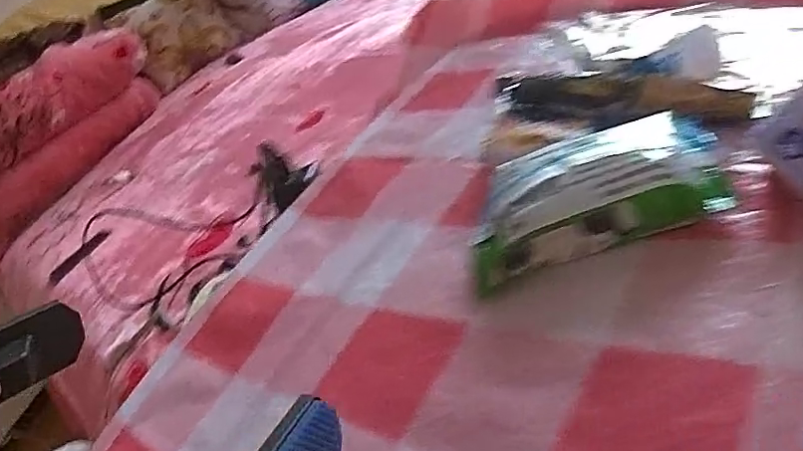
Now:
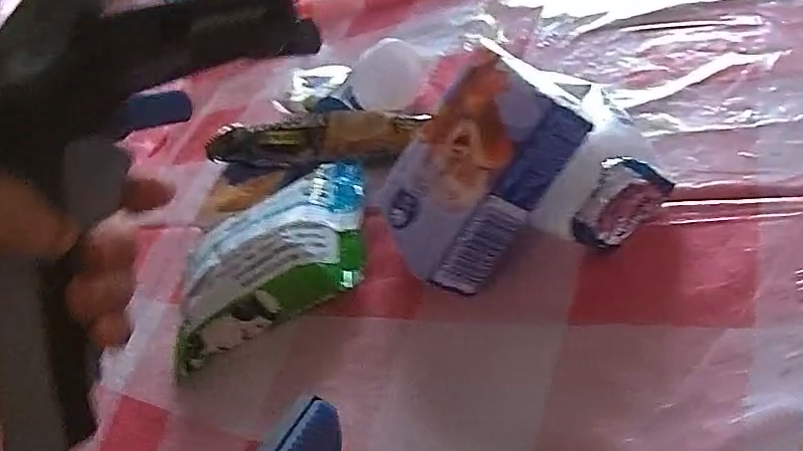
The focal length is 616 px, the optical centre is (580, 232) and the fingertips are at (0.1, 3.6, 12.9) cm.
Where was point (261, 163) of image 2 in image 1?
[557, 109]
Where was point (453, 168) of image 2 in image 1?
out of view
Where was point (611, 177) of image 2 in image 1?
out of view
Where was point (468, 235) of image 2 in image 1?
out of view
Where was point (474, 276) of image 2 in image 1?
out of view
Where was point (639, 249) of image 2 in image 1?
out of view
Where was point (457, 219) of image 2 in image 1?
out of view
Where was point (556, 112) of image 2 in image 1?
out of view
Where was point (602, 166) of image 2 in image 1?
out of view
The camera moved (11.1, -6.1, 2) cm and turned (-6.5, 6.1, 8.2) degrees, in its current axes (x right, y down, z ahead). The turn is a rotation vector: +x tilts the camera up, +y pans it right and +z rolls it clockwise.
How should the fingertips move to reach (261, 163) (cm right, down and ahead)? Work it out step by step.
Match in image 1: (557, 109)
Lens distortion: too large to triangulate
Estimated depth ≈ 29.0 cm
Right of the camera ≈ -16.7 cm
Down from the camera ≈ -3.6 cm
From the fingertips = (right, down, depth) − fingertips = (-16.7, -3.6, 29.0) − (0.1, 3.6, 12.9) = (-16.8, -7.2, 16.1) cm
Between the fingers? no
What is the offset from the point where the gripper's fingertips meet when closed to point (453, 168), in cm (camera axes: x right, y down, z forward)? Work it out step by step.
Match in image 1: out of view, so can't triangulate
Estimated depth ≈ 19.1 cm
Right of the camera = (x − centre x) × depth / focal length = (453 − 580) × 19.1 / 616 = -3.9 cm
Down from the camera = (y − centre y) × depth / focal length = (168 − 232) × 19.1 / 616 = -2.0 cm
From the fingertips = (right, down, depth) − fingertips = (-3.9, -2.0, 19.1) − (0.1, 3.6, 12.9) = (-4.0, -5.6, 6.2) cm
Between the fingers? no
